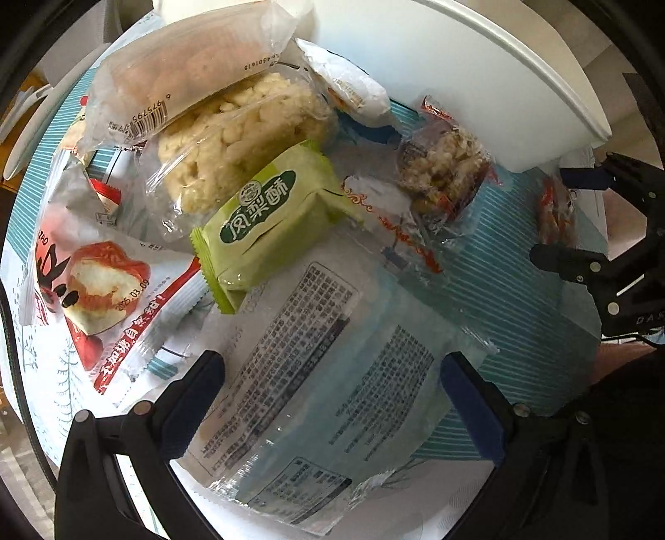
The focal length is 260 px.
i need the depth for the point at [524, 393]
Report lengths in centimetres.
18.2

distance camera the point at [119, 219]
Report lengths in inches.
6.1

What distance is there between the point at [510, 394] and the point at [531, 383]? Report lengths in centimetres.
3.2

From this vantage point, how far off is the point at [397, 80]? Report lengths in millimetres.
173

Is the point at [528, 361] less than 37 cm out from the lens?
yes

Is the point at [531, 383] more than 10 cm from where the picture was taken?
yes

